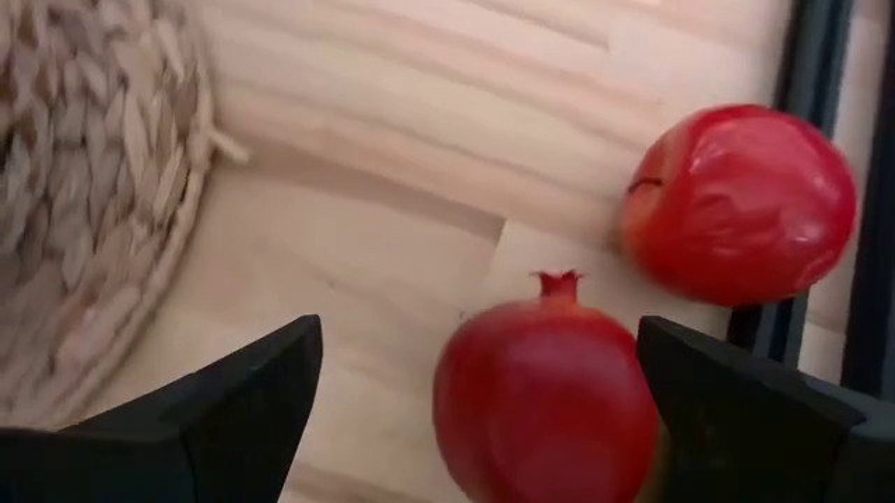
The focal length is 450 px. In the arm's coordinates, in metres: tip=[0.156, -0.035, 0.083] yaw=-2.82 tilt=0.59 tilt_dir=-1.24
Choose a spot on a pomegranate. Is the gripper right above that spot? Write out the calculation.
Pomegranate: at (546, 391)
Spot straight below the gripper: (474, 339)
Error right in the picture ≈ 0.021 m
Error up in the picture ≈ -0.016 m
Picture right, in the arm's axes = (cos(yaw), sin(yaw)) = (cos(-2.82), sin(-2.82)) = (-0.949, -0.316)
Picture up, in the arm's axes = (-sin(yaw), cos(yaw)) = (0.316, -0.949)
Move = error right · picture right + error up · picture up = 0.021 · (-0.949, -0.316) + (-0.016) · (0.316, -0.949) = (-0.025, 0.009) m
New position = tip + move = (0.156, -0.035) + (-0.025, 0.009) = (0.131, -0.026) m
Distance to move = √((-0.025)² + 0.009²) = 0.027 m
Lined up (within 0.02 m)? 0.027 ≥ 0.02, so no
